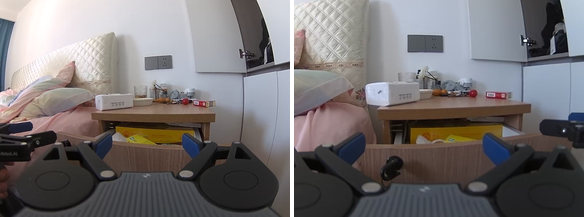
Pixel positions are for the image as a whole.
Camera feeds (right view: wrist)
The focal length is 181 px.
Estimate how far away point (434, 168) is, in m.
0.247
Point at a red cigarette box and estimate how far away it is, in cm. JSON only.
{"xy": [498, 94], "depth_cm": 59.3}
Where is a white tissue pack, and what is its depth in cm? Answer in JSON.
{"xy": [392, 93], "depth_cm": 44.9}
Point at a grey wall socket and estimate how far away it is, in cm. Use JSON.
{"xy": [428, 44], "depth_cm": 86.5}
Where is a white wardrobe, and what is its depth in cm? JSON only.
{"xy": [574, 88], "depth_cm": 56.0}
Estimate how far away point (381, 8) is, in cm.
82.2
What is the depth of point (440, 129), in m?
0.462
